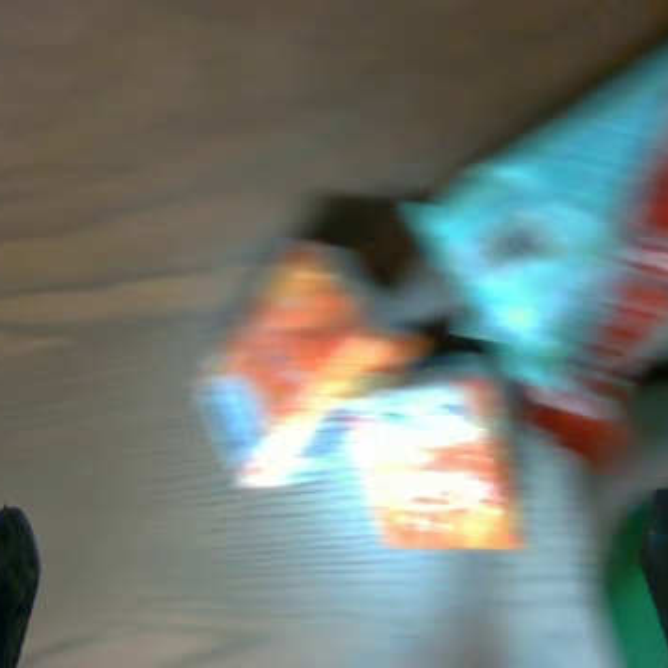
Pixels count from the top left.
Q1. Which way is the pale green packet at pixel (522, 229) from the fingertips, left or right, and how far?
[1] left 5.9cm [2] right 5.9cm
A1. [2]

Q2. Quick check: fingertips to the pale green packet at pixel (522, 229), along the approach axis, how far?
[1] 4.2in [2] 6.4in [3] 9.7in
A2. [1]

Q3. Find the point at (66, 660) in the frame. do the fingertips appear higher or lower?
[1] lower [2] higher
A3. [2]

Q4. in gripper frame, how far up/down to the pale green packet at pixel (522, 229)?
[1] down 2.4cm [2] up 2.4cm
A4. [2]

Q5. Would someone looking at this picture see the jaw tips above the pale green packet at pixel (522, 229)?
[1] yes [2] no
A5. [2]

